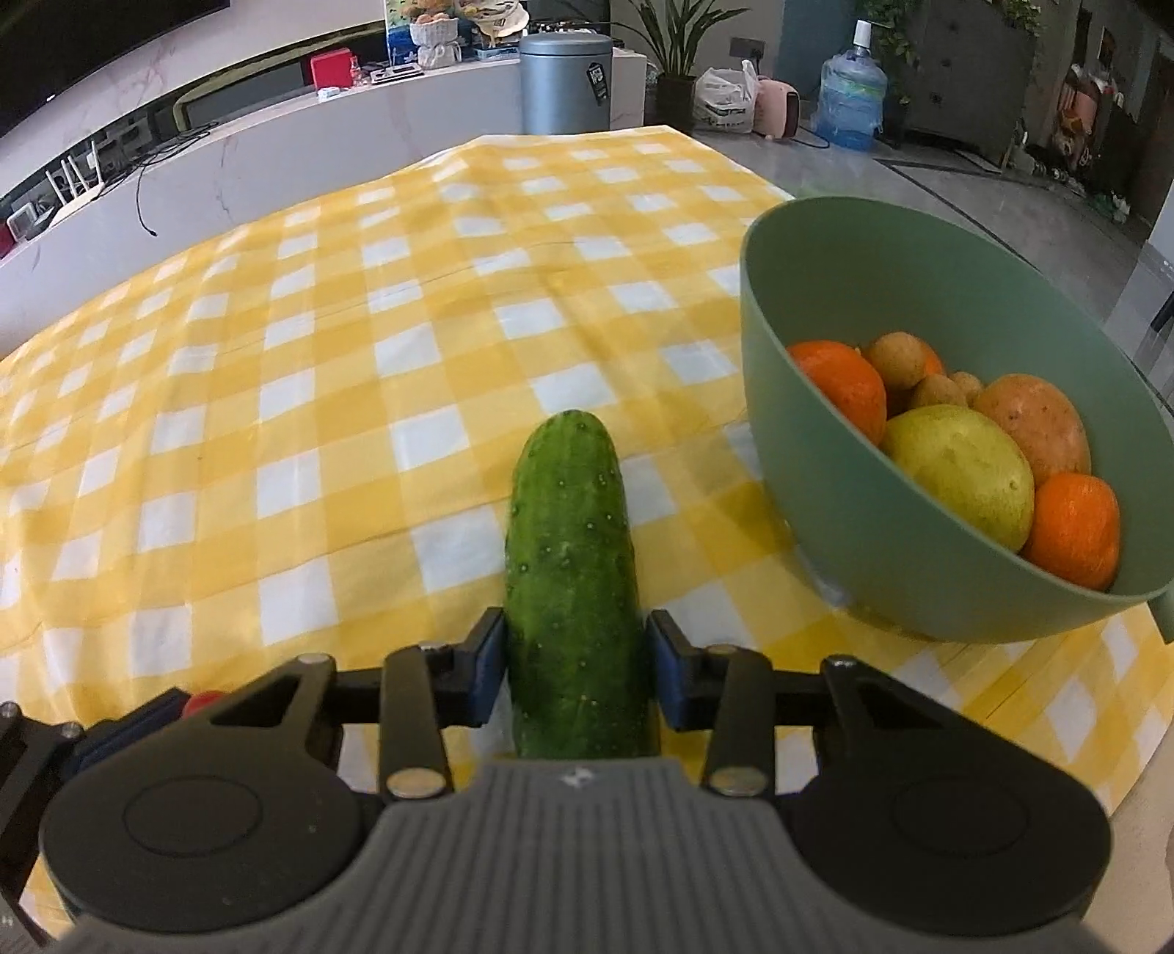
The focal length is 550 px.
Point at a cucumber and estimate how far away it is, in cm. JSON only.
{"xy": [573, 587], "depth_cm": 12.6}
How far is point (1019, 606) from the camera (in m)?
0.10
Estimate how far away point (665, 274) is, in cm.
28.4
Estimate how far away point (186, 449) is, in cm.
21.1
